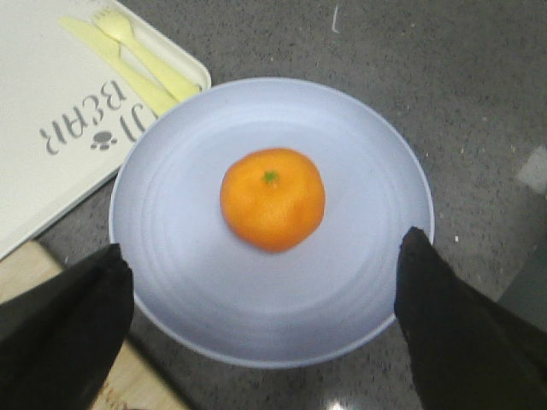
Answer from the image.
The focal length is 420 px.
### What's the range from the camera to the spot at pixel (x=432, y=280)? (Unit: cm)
9.3

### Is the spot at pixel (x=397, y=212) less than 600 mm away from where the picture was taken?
yes

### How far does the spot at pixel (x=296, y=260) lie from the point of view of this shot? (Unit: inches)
11.9

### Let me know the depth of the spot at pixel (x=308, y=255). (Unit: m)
0.305

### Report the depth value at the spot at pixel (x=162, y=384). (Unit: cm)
25.6

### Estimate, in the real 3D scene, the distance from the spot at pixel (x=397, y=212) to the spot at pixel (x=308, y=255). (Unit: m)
0.073

